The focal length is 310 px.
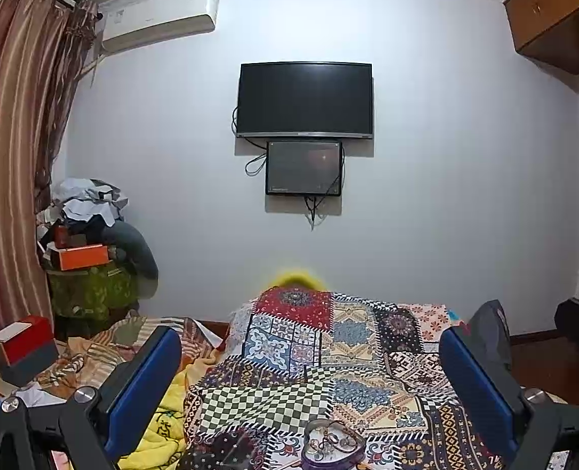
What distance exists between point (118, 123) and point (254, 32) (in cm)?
104.6

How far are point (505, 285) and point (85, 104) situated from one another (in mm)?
3154

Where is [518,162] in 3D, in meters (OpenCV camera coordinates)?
(1.423, -0.466, 1.519)

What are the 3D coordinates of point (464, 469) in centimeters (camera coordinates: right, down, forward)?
(26.5, 36.6, 32.0)

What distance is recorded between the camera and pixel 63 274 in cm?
137.3

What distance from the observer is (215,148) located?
1.704m

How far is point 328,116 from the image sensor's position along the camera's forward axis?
1.558 metres

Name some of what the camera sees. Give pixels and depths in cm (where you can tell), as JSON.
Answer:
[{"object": "patchwork bedspread", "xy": [350, 370]}, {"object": "yellow blanket", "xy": [158, 441], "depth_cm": 46.3}, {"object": "red box", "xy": [24, 343]}, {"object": "small purple heart-shaped dish", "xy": [332, 446], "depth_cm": 38.8}, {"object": "TV", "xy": [304, 100], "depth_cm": 155.9}, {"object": "cluttered green-covered stand", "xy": [92, 284], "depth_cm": 137.5}]

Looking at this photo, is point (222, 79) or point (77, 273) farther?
point (222, 79)

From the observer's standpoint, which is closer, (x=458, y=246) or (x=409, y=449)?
(x=409, y=449)

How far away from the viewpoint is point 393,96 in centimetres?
156.7

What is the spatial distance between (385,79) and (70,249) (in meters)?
1.939

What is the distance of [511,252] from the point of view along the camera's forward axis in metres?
1.593

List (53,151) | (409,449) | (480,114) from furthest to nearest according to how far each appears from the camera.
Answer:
1. (53,151)
2. (480,114)
3. (409,449)

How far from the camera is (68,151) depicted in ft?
5.890

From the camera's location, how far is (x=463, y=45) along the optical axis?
4.814 feet

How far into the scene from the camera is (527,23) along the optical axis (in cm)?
118.1

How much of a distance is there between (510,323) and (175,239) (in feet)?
7.400
